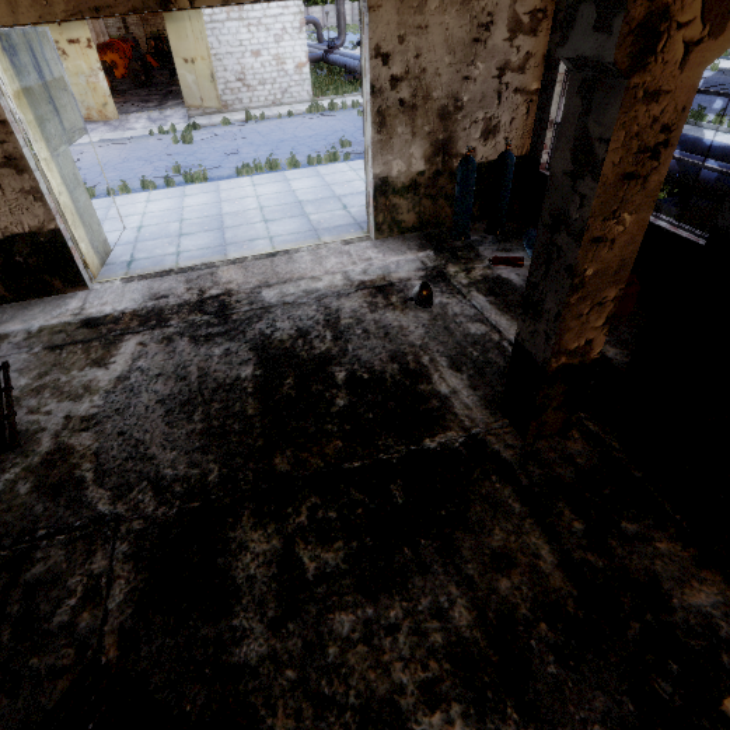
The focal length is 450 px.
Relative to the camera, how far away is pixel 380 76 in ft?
24.7

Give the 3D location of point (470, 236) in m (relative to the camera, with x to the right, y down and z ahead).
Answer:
(2.04, -2.54, 9.04)

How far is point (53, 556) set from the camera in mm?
3987

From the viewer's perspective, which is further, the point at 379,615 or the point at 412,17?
the point at 412,17

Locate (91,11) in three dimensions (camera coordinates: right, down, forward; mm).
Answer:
(-3750, -4826, 5978)

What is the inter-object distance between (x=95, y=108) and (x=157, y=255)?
17065 mm

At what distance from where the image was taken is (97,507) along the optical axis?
4.39m

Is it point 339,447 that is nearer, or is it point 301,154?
point 339,447

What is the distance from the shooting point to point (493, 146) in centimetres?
881

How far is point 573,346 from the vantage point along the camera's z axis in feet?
13.7

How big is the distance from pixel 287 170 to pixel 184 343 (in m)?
9.27

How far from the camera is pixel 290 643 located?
340cm

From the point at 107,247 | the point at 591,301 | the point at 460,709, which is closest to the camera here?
the point at 460,709

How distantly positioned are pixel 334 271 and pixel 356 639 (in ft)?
20.2

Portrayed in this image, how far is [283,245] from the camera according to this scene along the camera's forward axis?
9470 mm

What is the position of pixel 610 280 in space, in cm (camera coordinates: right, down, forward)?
(199, -68, 382)

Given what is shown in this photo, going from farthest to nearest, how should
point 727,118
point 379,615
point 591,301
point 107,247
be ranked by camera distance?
1. point 727,118
2. point 107,247
3. point 591,301
4. point 379,615

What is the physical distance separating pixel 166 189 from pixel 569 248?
1279cm

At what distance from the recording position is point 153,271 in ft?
28.1

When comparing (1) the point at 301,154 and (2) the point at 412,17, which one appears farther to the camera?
(1) the point at 301,154

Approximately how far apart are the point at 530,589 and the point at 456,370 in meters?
2.80

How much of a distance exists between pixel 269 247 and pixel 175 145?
11.3 metres

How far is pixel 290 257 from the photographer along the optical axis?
28.8ft
